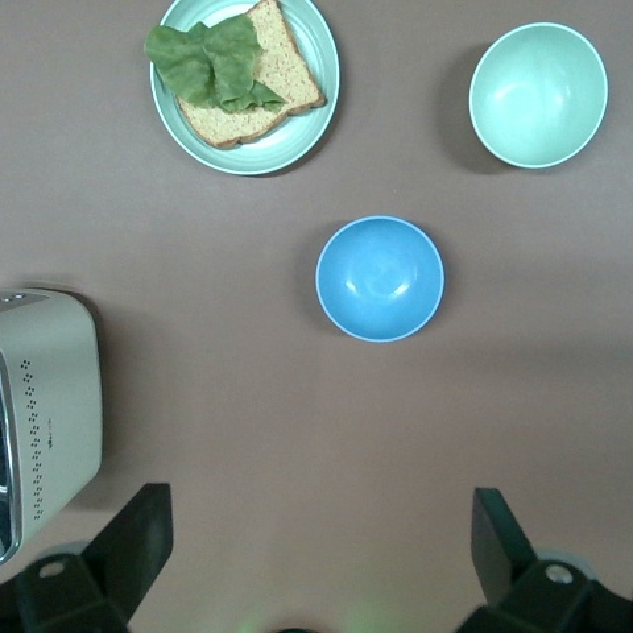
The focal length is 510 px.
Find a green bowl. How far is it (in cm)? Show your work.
Location: (540, 85)
Edge pixels: (470, 95), (607, 95)
Size in the image = 607 - 470 = 137 px
Real size: about 13.5 cm
Depth = focal length * real size / size in the image = 510 * 13.5 / 137 = 50.3 cm
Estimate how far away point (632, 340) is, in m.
0.60
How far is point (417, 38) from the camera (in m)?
0.54
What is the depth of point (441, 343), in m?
0.61
